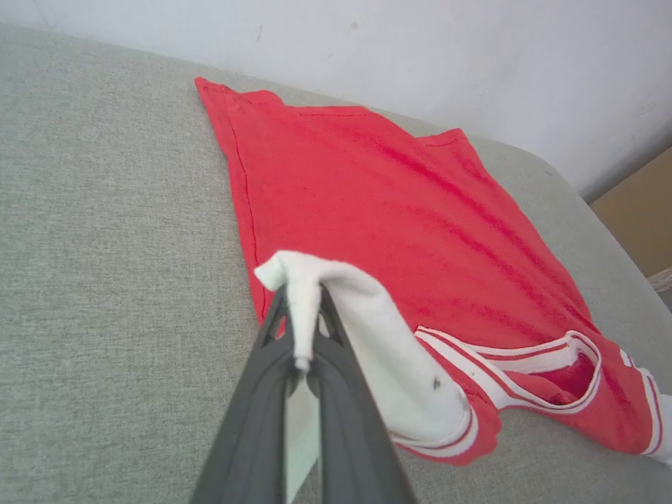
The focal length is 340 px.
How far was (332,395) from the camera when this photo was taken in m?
0.07

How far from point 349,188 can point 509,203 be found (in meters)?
0.21

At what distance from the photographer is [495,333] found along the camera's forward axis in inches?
10.45

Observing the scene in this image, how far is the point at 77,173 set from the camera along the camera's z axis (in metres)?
0.19

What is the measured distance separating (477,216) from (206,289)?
0.27 meters

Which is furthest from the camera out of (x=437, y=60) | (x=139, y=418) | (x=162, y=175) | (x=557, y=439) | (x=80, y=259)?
(x=437, y=60)

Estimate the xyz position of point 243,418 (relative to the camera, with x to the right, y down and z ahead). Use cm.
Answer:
(-1.6, 3.0, 6.1)

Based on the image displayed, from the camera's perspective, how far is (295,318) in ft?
0.26

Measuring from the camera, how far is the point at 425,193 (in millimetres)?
334

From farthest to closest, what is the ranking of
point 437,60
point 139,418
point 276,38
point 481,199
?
point 437,60 → point 276,38 → point 481,199 → point 139,418

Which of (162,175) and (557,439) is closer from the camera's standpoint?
(162,175)

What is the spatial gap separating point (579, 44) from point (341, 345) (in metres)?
0.78

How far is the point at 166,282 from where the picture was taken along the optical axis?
0.18 m

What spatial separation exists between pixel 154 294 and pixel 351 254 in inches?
5.03

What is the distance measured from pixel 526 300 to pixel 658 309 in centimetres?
29.9

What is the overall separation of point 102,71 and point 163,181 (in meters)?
0.14

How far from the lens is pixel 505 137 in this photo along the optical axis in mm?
769

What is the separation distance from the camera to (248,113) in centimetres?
29.2

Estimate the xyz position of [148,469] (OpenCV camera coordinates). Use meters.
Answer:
(-0.078, 0.090, 0.138)

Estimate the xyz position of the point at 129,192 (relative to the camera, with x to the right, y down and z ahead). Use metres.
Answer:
(-0.123, -0.035, 0.198)

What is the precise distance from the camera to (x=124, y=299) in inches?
6.44

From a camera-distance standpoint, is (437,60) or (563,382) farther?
(437,60)

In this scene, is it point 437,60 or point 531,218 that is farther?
point 437,60
